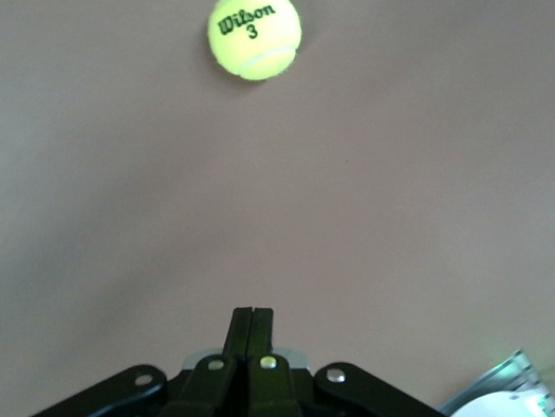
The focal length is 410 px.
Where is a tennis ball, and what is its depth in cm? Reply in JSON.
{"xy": [253, 23], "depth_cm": 28.3}
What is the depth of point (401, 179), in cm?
41.5
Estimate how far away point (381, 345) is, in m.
0.487
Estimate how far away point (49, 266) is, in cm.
37.3
